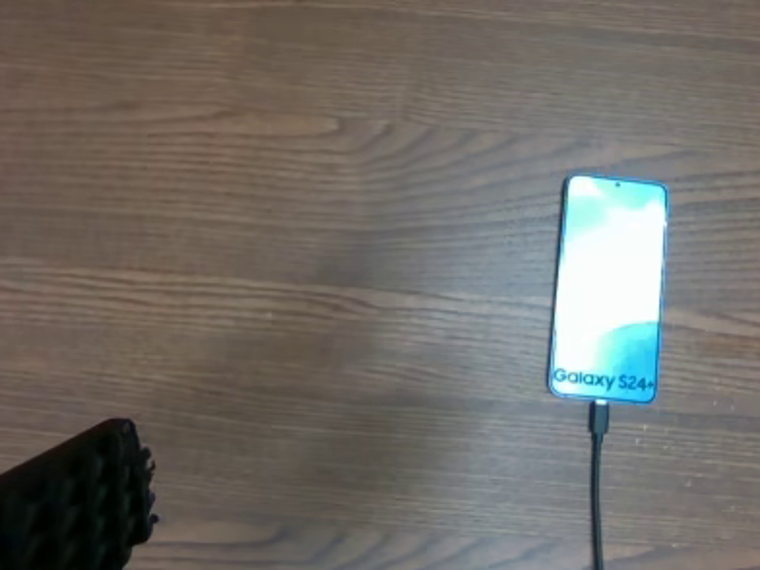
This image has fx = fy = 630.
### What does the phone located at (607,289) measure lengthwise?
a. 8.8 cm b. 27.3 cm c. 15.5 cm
c. 15.5 cm

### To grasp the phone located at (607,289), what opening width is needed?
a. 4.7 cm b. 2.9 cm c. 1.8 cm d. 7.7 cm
d. 7.7 cm

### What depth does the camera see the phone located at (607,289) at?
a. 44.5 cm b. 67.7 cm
a. 44.5 cm

